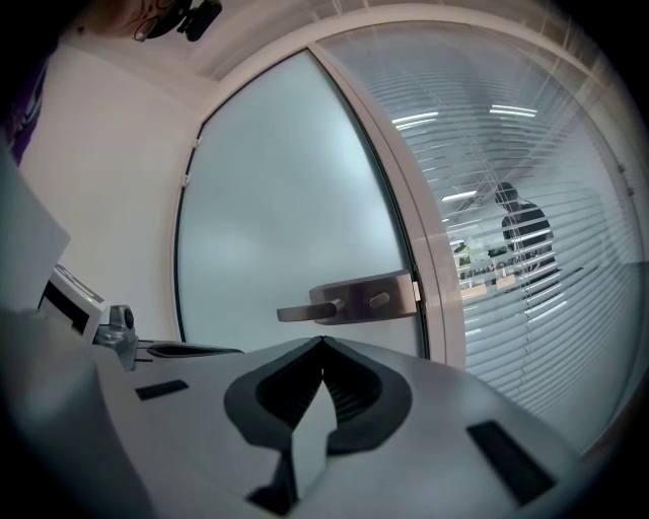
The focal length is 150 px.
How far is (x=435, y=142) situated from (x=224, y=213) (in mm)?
572

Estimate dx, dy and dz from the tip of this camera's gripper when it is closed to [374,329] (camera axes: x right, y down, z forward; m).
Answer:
(0.091, 0.060, 0.129)

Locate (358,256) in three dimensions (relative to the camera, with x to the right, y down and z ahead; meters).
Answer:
(0.059, -0.009, 0.258)

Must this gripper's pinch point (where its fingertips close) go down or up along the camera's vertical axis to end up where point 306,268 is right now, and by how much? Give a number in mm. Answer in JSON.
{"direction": "up", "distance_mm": 41}

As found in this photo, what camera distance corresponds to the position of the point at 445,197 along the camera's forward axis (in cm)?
19.5

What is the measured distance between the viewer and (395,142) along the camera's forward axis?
215mm

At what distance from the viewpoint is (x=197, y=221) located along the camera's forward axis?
502 mm

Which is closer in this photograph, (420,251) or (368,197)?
(420,251)

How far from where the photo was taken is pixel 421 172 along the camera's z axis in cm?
19.6

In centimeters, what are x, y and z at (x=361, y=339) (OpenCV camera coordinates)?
(6.4, 13.2, 24.3)

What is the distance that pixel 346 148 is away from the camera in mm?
285

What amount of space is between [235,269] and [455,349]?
0.48m

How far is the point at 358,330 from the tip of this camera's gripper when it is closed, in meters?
0.17

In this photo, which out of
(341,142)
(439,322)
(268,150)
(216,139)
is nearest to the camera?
(439,322)

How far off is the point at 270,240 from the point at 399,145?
0.32 metres

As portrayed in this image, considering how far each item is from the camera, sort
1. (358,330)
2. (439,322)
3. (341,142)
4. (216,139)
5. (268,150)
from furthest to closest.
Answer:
(216,139) → (268,150) → (341,142) → (358,330) → (439,322)

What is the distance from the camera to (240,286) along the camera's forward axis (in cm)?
36.5

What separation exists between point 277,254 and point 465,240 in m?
0.35

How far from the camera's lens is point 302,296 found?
0.29m

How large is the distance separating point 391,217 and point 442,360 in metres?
0.23

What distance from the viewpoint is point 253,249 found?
1.170 feet

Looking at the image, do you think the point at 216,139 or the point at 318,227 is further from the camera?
the point at 216,139

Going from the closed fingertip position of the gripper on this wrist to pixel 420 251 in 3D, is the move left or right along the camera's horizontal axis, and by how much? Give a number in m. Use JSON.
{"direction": "right", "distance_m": 0.141}

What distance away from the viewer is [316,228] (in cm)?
29.5

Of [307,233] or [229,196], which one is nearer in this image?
[307,233]

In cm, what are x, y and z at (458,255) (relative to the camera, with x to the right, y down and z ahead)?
(19.6, -0.9, 18.1)

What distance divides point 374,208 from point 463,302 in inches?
7.95
